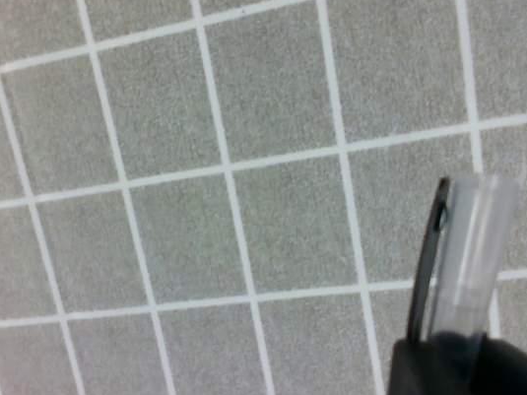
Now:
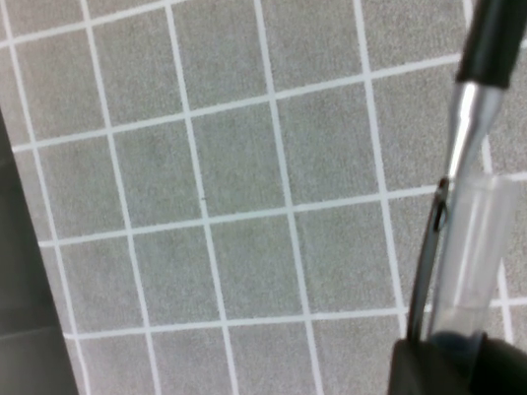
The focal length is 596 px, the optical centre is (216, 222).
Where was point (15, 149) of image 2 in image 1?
out of view
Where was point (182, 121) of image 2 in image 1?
out of view
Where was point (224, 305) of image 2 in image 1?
out of view
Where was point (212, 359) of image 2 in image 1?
out of view
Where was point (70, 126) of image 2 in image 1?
out of view
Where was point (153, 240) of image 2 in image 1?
out of view
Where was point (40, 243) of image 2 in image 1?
out of view
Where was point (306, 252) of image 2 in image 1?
[20, 122]
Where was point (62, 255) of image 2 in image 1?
out of view
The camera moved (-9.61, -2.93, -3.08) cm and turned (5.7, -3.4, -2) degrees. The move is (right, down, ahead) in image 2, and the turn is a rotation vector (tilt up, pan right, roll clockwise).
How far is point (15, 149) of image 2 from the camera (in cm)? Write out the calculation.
Same point in image 1: out of view, so can't triangulate
Estimated depth: about 29.3 cm
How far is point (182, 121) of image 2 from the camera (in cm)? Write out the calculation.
Same point in image 1: out of view, so can't triangulate
Estimated depth: about 26.4 cm
